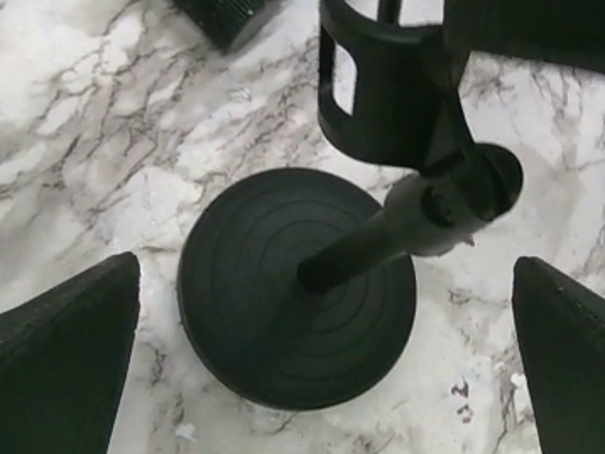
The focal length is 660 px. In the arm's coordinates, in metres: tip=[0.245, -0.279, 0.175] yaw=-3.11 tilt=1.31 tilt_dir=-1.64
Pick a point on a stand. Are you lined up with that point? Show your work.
Stand: at (294, 277)
Where the gripper would land, going straight down: (210, 369)
Gap right in the image ≈ 0.032 m
Gap up in the image ≈ 0.041 m
Image right, in the arm's axes = (cos(yaw), sin(yaw)) = (cos(-3.11), sin(-3.11)) = (-1.000, -0.032)
Image up, in the arm's axes = (-sin(yaw), cos(yaw)) = (0.032, -1.000)
Move = gap right × image right + gap up × image up = 0.032 × (-1.000, -0.032) + 0.041 × (0.032, -1.000) = (-0.031, -0.042) m
Goal = tip + move = (0.245, -0.279) + (-0.031, -0.042) = (0.214, -0.321) m
Length of the move = √((-0.031)² + (-0.042)²) = 0.052 m
Lined up (within 0.02 m)? 0.052 ≥ 0.02, so no
